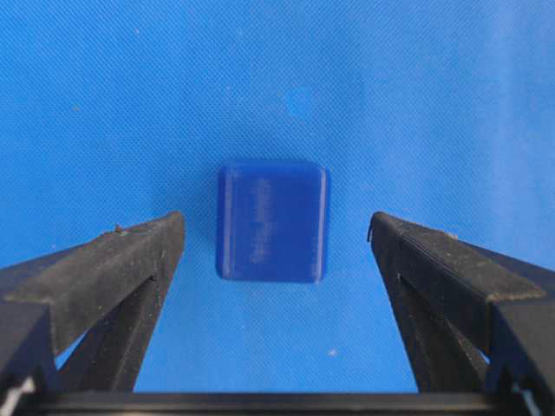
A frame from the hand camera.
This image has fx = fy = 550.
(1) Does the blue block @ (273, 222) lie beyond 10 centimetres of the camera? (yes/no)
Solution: Yes
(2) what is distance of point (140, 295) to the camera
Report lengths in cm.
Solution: It's roughly 14.1 centimetres from the lens.
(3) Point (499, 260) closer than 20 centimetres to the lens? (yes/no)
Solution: Yes
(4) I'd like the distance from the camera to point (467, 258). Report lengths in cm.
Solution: Estimated at 11.4 centimetres.
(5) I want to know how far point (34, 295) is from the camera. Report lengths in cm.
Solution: I'd say 9.6 centimetres.
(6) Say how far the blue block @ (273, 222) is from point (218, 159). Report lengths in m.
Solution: Straight line: 0.050 metres.
